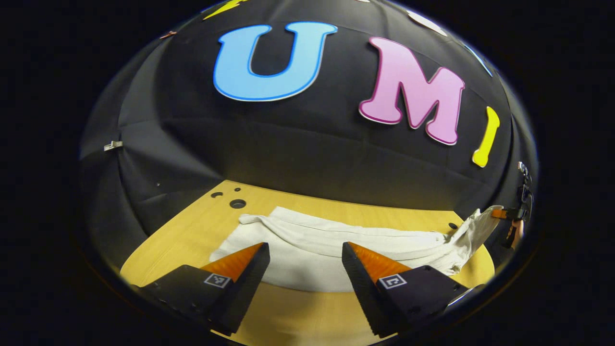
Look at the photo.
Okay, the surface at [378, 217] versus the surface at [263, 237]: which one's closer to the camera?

surface at [263, 237]

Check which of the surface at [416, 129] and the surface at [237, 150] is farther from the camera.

surface at [237, 150]

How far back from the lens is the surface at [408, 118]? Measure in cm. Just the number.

29.9

